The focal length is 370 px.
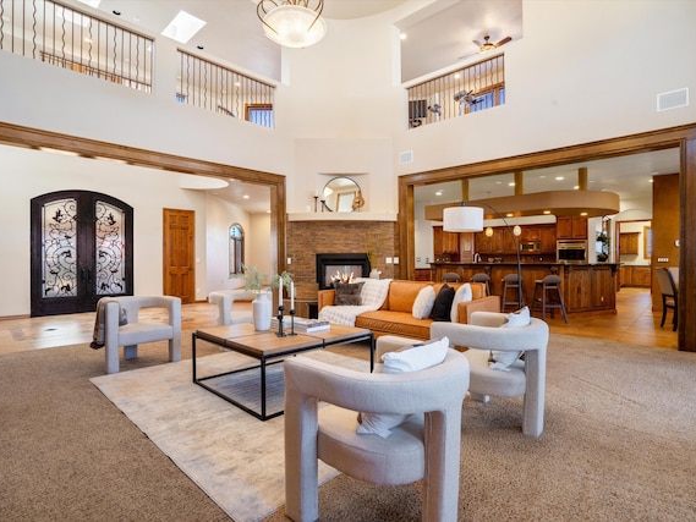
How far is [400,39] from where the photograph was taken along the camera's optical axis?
325 inches

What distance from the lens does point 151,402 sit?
3156mm

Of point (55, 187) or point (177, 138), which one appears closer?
point (177, 138)

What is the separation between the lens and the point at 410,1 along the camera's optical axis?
7.45 metres

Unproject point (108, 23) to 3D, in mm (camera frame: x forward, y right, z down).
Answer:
(5559, -3525, -3494)

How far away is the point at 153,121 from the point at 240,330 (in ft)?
13.4

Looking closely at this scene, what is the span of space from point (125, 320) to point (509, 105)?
641 cm

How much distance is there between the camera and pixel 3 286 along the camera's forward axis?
7293 mm

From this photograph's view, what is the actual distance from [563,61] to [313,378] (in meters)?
6.25

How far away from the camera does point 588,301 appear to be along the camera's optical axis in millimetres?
7723

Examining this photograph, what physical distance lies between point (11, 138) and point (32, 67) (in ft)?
3.20

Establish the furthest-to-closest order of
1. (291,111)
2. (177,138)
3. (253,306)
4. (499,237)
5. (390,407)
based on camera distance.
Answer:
(499,237), (291,111), (177,138), (253,306), (390,407)

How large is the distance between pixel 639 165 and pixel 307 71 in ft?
23.7

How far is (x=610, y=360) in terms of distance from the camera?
14.2ft

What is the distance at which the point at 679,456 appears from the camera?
2240 millimetres

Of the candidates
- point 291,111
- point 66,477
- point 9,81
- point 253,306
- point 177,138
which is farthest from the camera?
point 291,111

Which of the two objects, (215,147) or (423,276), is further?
(423,276)

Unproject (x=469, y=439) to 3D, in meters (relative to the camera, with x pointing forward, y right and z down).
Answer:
(2.47, 0.81, 1.19)

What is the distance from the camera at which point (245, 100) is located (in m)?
10.1

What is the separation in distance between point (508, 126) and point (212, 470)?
6.29 meters

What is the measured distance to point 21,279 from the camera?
7.46 metres

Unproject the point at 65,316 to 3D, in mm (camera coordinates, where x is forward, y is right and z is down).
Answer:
(7794, -5813, 1133)
